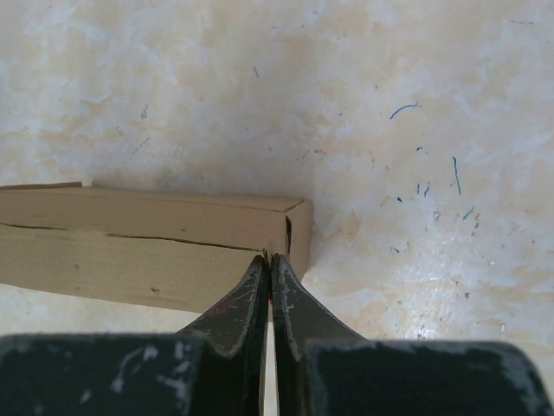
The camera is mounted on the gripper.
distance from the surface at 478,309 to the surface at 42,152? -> Around 34.8 cm, point to point.
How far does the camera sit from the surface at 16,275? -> The depth is 19.7 cm.
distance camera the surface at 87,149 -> 29.7 cm.
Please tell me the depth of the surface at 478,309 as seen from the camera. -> 24.1 cm.
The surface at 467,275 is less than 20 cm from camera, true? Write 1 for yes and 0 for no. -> 0
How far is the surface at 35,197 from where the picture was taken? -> Looks like 20.4 cm.
